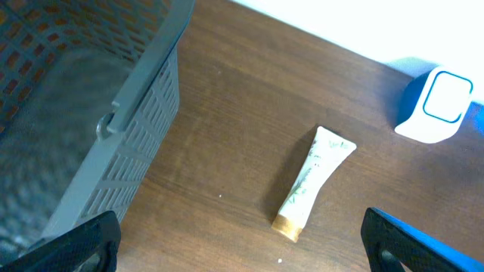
Measured along the approach axis, the fingertips are short of the tube at 331,148 by 32.9 centimeters.
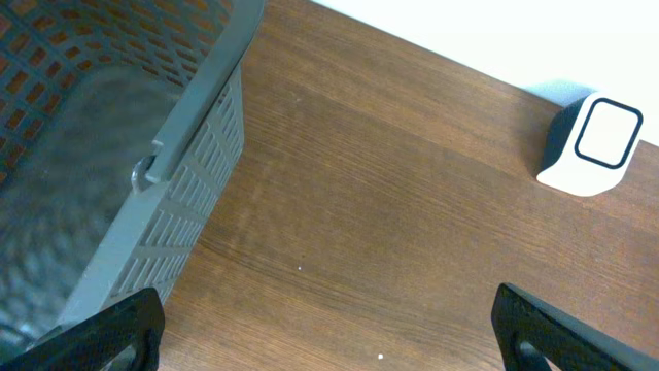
Measured along the approach axis, the fingertips are short of the grey basket at 147,52 by 38.2 centimeters.
